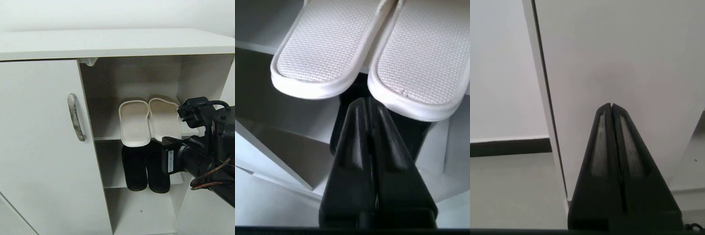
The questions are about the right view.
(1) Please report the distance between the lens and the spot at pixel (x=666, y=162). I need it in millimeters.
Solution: 410 millimetres
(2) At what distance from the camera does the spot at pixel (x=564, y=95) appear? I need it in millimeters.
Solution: 277 millimetres
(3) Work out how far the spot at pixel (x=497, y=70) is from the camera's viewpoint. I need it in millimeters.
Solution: 542 millimetres
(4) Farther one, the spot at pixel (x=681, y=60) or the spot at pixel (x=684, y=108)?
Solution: The spot at pixel (x=684, y=108)
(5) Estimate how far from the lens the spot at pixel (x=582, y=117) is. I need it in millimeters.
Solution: 307 millimetres
